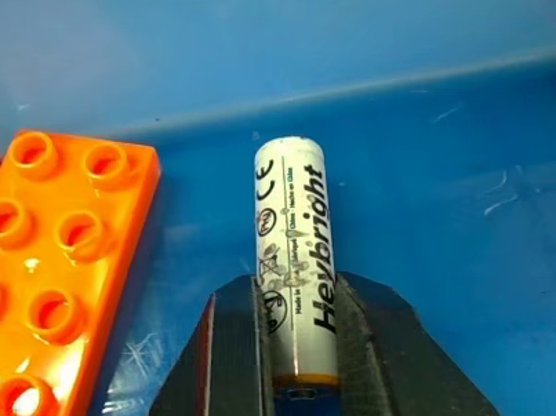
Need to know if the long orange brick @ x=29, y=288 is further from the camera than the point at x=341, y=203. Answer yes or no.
No.

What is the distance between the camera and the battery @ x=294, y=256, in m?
0.097 m.

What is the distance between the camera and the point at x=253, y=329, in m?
0.076 m.

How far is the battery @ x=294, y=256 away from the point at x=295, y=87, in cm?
4.7 cm.

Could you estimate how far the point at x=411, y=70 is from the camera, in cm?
13.3 cm.

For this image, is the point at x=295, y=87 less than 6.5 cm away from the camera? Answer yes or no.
No.

